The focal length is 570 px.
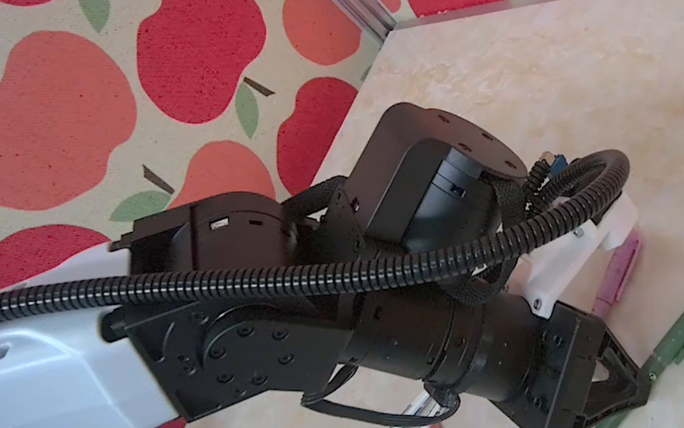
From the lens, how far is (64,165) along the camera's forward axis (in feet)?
2.386

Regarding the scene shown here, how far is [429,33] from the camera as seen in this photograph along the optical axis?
0.766 m

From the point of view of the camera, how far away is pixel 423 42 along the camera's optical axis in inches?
30.20

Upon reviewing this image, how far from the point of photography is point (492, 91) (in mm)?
609

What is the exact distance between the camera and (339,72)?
0.899m

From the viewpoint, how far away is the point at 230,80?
81.4cm

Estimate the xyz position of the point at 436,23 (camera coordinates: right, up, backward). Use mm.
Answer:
(140, 257, -807)

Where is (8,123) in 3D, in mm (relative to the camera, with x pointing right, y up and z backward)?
(-329, 89, -697)

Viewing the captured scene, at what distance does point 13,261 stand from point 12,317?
520mm

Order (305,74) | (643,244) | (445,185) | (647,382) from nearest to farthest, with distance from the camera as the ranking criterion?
1. (445,185)
2. (647,382)
3. (643,244)
4. (305,74)

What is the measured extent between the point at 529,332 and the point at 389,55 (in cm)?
59.6

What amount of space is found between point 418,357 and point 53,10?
2.002ft

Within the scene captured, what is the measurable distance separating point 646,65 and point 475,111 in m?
0.198

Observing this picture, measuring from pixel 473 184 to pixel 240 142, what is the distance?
623 millimetres

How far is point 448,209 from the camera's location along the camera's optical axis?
0.242 metres

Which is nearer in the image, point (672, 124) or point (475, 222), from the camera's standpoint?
point (475, 222)

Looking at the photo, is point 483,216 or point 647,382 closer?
point 483,216

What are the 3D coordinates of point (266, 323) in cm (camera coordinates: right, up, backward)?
(-2.6, -3.9, -23.4)

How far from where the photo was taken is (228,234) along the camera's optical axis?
0.869 feet

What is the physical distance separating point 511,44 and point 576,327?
42.8cm

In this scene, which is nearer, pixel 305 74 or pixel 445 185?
pixel 445 185

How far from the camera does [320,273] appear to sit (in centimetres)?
22.0

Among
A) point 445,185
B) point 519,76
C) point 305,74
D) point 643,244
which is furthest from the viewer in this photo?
point 305,74
